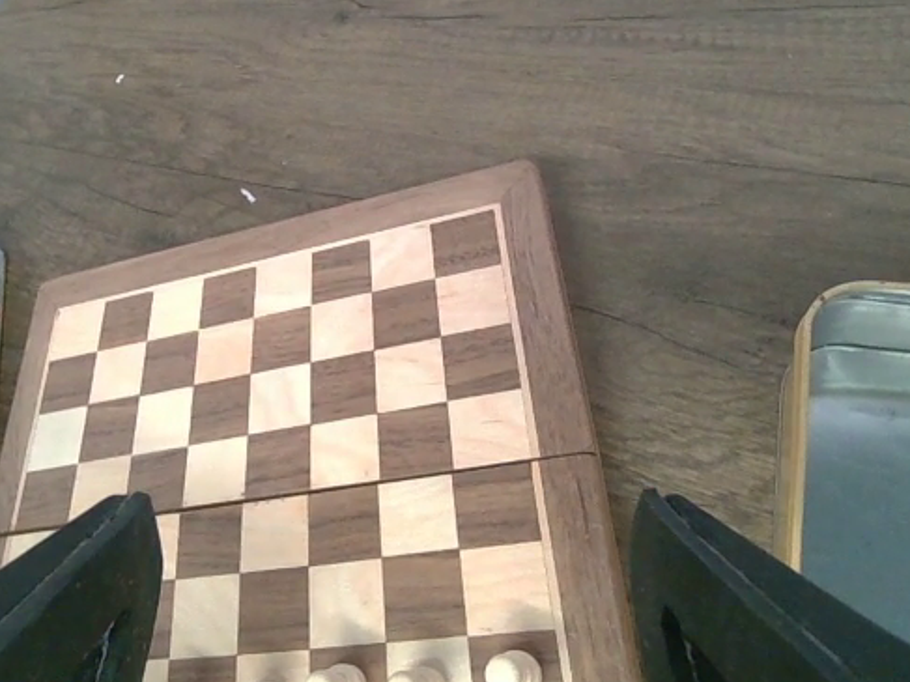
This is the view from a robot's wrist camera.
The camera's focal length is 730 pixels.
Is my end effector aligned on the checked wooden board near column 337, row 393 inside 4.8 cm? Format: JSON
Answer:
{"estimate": false}
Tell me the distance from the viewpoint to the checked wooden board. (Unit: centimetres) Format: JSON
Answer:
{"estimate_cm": 32.0}
